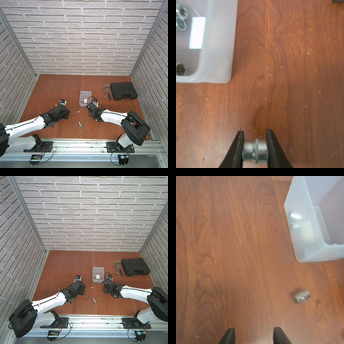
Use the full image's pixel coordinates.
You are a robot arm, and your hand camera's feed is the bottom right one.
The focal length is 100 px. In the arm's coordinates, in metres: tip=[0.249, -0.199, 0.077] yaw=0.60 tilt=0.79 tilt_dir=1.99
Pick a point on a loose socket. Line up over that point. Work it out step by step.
Loose socket: at (301, 296)
Spot straight below the gripper: (247, 320)
Gap right in the image ≈ 0.087 m
Gap up in the image ≈ 0.033 m
Image right, in the arm's axes = (cos(yaw), sin(yaw)) = (cos(0.60), sin(0.60)) = (0.825, 0.565)
Image up, in the arm's axes = (-sin(yaw), cos(yaw)) = (-0.565, 0.825)
Move = gap right * image right + gap up * image up = 0.087 * (0.825, 0.565) + 0.033 * (-0.565, 0.825) = (0.053, 0.076) m
New position = tip + move = (0.249, -0.199) + (0.053, 0.076) = (0.302, -0.123) m
Length of the move = sqrt(0.053^2 + 0.076^2) = 0.093 m
Lined up to begin with (within 0.02 m)? 0.093 >= 0.02, so no
